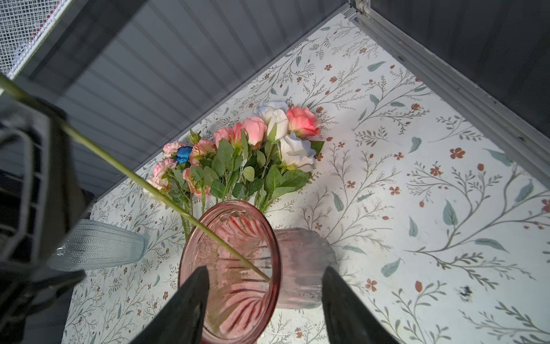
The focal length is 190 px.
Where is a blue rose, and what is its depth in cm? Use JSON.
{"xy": [182, 155], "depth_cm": 51.7}
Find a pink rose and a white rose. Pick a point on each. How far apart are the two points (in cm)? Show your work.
Pink rose: pixel (304, 123), depth ≈ 36.2 cm
White rose: pixel (296, 152), depth ≈ 35.4 cm
Offset across the image ≈ 5.4 cm
Depth offset = 36.2 − 35.4 = 0.8 cm
Distance = √(offset across the image² + depth offset²) = √(5.4² + 0.8²) = 5.5 cm
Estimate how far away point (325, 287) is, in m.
0.088
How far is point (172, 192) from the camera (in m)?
0.511
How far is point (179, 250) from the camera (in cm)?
47.6
